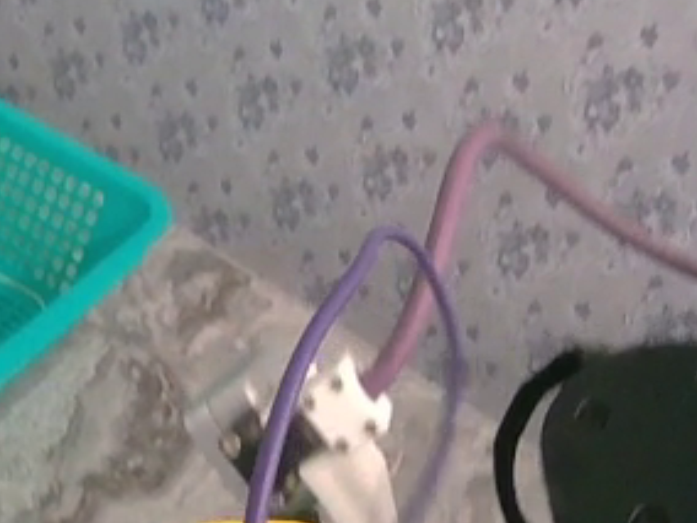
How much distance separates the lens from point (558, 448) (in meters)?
0.210

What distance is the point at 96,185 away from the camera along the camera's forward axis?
0.591m

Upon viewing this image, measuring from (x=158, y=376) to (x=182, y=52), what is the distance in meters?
0.282

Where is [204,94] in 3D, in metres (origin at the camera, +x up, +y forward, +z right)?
(0.135, 0.769, -0.117)

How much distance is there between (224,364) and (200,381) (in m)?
0.028

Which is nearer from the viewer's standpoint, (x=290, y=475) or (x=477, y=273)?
(x=290, y=475)

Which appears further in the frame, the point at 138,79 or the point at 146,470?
the point at 138,79

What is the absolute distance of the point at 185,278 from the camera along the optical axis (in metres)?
0.702

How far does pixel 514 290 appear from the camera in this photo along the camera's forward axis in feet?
2.417

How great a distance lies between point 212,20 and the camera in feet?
2.424

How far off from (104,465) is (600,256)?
371 millimetres

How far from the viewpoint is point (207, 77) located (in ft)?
2.498

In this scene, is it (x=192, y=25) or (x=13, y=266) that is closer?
(x=13, y=266)

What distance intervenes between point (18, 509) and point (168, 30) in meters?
0.409

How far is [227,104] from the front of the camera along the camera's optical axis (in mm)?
765

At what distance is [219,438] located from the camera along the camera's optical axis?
9.97 inches

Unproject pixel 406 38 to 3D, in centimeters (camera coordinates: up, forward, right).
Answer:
(15.8, 68.6, 4.0)

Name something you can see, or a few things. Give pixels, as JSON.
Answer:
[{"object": "thin purple-grey cable", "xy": [276, 413]}]
